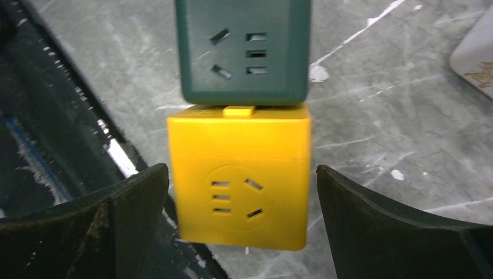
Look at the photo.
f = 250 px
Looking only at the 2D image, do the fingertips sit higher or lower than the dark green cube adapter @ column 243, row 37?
The fingertips are lower in the 2D image.
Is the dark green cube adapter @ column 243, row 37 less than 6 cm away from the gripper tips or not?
no
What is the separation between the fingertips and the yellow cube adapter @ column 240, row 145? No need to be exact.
Estimated at 2 in.
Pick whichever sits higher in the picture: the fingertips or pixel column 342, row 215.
The fingertips are higher in the picture.
